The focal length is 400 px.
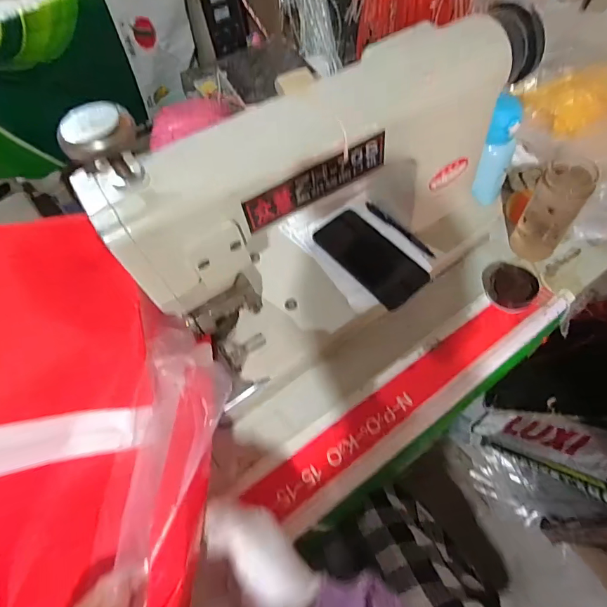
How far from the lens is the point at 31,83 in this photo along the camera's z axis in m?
1.239

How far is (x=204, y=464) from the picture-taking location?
375 mm

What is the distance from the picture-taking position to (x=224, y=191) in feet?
1.136

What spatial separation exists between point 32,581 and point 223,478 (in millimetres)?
192

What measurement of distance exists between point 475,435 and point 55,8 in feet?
5.353

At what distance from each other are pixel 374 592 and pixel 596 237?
0.527 metres

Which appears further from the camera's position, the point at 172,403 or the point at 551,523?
the point at 551,523

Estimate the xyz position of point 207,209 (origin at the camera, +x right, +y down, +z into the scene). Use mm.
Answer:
(-78, -81, 346)

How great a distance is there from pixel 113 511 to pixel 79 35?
138.4 cm

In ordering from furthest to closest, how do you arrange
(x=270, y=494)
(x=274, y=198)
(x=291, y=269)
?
(x=291, y=269), (x=270, y=494), (x=274, y=198)

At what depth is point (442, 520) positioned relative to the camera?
1.013 meters

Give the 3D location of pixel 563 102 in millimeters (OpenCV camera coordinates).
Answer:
(388, -299, 551)

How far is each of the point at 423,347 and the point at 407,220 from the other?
173 millimetres

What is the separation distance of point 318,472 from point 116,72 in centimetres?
144.0

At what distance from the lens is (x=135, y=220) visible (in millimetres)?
323

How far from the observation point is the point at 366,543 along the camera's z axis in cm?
52.0

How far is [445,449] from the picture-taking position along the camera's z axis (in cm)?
106.7

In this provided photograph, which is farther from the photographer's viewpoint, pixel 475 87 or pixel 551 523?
pixel 551 523

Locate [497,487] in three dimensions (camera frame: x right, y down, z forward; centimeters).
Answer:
(49.7, 46.1, 100.7)

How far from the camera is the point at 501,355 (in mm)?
502

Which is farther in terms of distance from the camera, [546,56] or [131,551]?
[546,56]

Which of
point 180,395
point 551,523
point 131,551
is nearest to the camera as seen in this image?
point 131,551

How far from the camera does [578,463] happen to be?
0.775m
